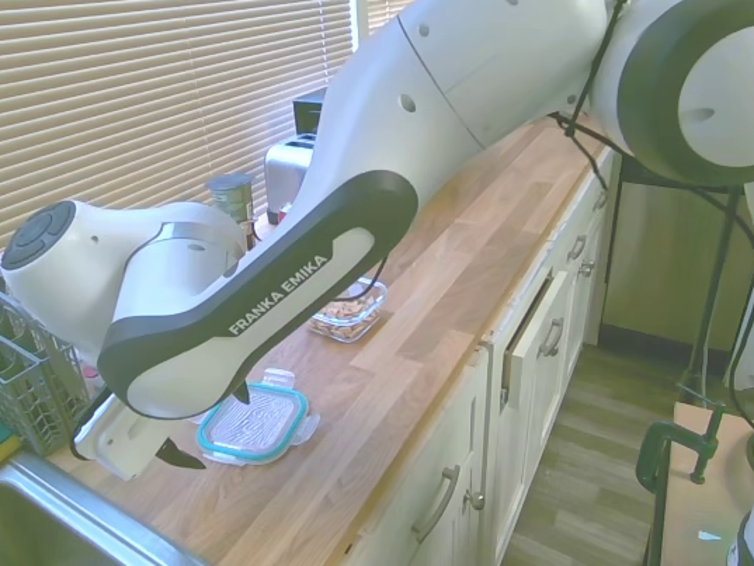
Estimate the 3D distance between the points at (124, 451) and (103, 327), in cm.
14.9
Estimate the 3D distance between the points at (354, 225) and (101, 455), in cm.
35.2
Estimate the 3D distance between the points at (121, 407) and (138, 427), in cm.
3.4
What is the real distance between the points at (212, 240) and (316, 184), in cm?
13.7
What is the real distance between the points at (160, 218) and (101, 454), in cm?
23.2
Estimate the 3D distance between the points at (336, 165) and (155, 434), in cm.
37.5
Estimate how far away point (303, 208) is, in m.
0.344
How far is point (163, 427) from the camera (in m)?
0.561
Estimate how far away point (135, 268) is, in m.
0.417
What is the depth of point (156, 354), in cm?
35.9
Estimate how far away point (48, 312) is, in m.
0.426
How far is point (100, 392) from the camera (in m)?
0.504
